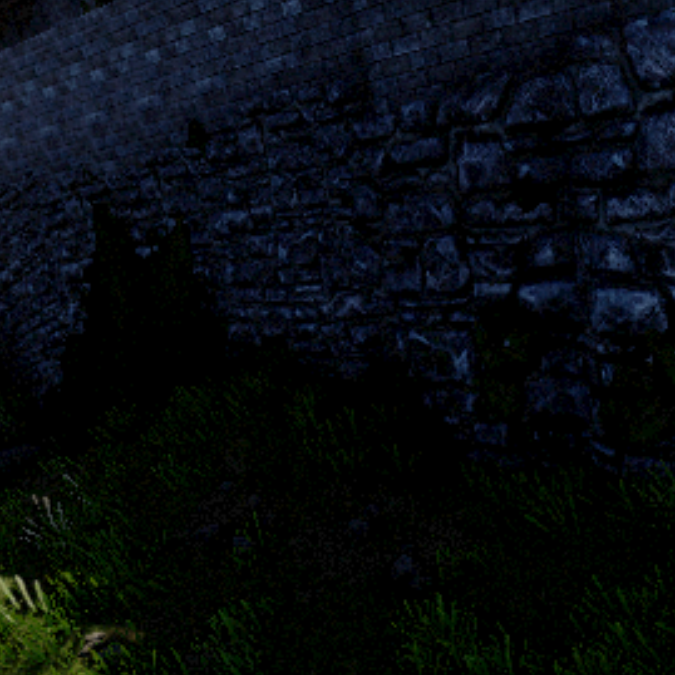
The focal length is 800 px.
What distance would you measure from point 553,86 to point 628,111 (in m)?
1.11

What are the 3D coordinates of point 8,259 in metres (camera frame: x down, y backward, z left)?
(-1.37, -18.00, 6.39)

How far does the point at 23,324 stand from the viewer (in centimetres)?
1799

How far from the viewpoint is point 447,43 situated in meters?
9.48

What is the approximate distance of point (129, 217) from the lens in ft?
48.7

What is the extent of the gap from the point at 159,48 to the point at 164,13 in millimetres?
516

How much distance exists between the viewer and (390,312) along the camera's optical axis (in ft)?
35.4

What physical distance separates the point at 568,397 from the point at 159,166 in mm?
8077

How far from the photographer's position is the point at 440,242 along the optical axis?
9.86m

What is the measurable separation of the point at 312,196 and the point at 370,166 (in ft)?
3.73

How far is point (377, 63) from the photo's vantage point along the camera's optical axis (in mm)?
10245

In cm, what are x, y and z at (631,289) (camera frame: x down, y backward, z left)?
(-45, -768, -292)

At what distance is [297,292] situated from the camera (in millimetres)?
11996

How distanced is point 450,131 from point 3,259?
11.7 metres

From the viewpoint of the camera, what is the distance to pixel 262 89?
1185cm

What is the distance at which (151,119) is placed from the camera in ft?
45.0

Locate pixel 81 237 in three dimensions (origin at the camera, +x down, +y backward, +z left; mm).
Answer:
(-1651, -15944, 4418)
